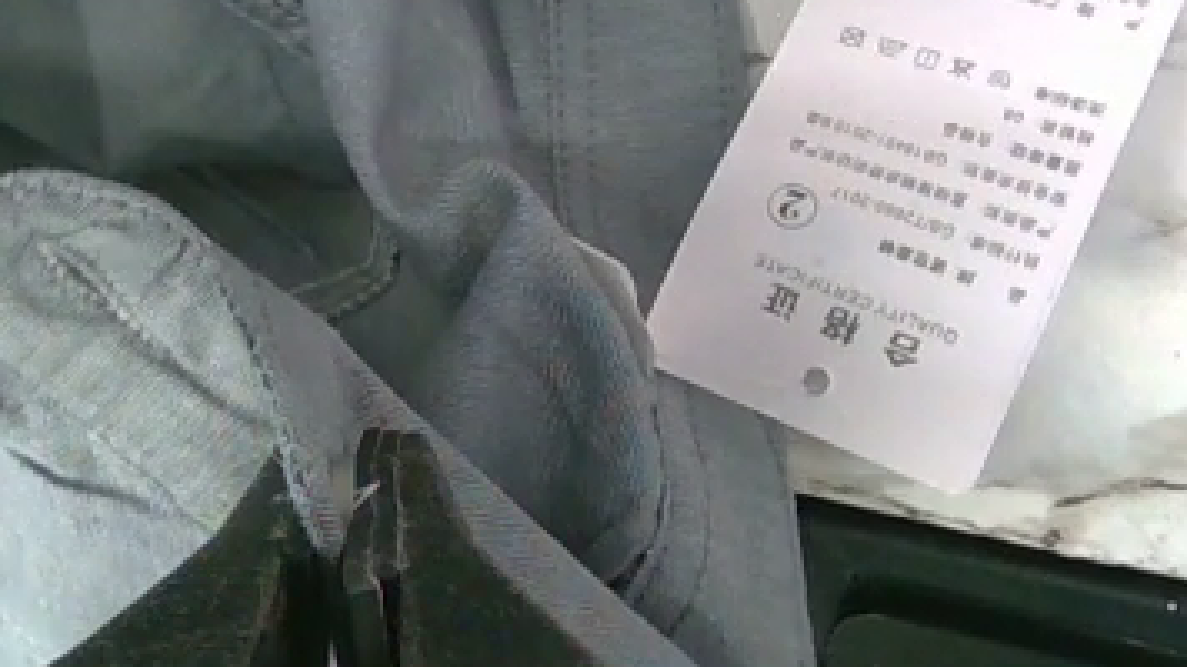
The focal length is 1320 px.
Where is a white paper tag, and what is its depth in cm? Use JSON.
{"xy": [891, 218], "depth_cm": 19.9}
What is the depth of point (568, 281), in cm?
17.2
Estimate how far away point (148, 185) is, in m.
0.231
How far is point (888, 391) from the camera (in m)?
0.193
